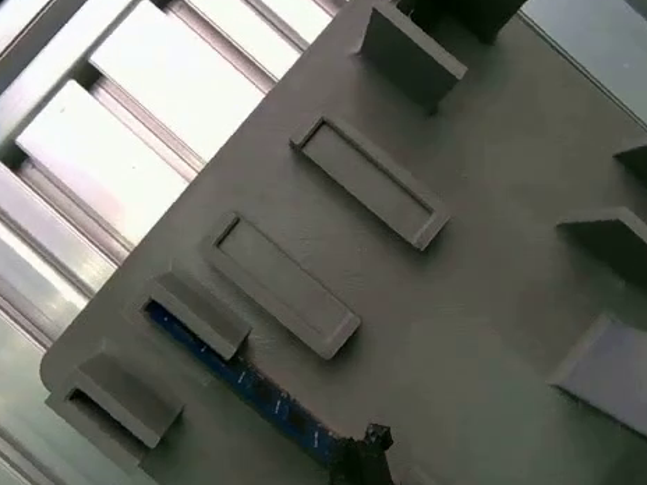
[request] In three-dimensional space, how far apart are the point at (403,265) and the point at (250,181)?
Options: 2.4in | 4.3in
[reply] 2.4in
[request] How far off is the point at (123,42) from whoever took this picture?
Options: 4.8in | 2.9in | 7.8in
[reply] 7.8in
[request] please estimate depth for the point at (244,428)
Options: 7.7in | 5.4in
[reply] 7.7in
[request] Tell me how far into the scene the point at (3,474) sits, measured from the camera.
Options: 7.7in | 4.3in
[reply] 7.7in
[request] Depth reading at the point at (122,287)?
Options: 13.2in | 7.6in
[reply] 7.6in
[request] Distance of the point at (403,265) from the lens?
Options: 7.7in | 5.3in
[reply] 7.7in
